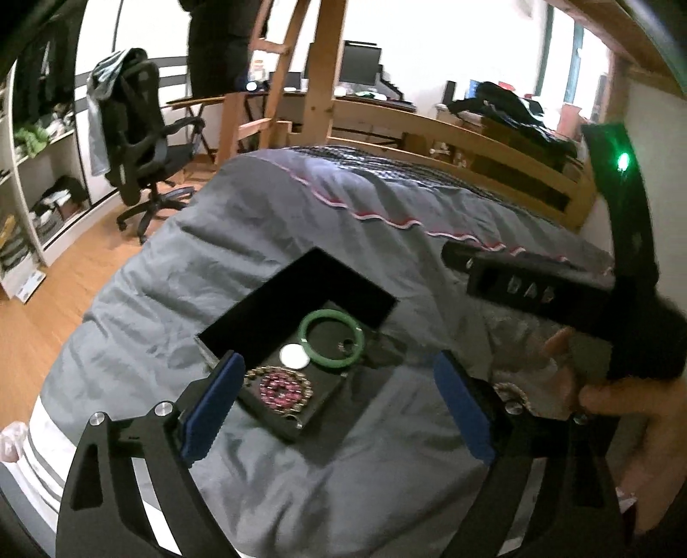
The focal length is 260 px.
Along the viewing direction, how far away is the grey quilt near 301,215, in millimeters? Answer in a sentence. Along the camera's viewing axis, the grey quilt near 301,215 is 394 millimetres out.
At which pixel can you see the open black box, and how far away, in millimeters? 296,331, 301 millimetres
